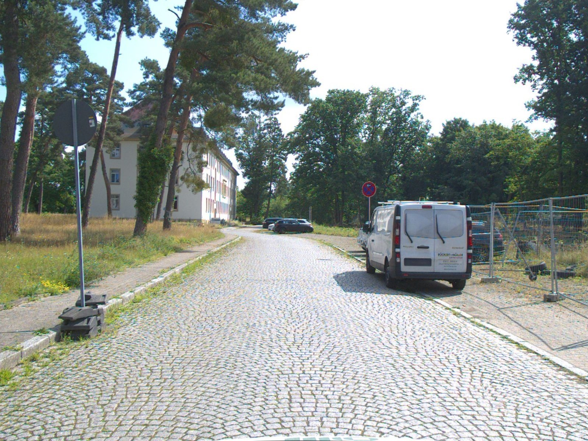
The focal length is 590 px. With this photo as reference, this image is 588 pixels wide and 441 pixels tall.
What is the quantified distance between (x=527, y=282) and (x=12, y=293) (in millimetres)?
10996

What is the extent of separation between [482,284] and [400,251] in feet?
7.90

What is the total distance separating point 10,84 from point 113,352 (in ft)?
53.5

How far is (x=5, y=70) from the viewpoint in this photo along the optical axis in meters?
22.2

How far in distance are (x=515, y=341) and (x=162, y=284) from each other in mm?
8397

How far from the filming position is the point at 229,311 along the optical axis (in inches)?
372

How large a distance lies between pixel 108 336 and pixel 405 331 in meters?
3.82

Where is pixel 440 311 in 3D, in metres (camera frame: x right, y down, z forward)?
(2.45, 1.45, 9.92)

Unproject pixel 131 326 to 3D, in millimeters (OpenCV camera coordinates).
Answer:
(-2234, 1378, 8167)

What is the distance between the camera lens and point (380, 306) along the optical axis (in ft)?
33.3

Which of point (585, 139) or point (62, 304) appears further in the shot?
point (585, 139)

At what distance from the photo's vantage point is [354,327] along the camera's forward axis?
813 cm

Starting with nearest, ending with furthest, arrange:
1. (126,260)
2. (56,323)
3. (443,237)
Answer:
(56,323) < (443,237) < (126,260)

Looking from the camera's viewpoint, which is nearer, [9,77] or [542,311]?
[542,311]

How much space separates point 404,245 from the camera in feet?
44.0

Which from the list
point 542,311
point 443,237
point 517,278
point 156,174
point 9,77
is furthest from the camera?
point 156,174

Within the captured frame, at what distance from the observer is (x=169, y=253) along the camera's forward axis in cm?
2220

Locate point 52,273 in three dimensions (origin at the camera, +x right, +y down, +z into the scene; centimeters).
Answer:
(-489, 103, 1206)

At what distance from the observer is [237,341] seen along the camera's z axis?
283 inches

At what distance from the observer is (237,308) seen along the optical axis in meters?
9.65

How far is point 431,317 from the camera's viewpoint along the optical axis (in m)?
9.15

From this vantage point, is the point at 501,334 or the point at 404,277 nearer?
the point at 501,334

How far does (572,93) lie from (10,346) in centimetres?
6839
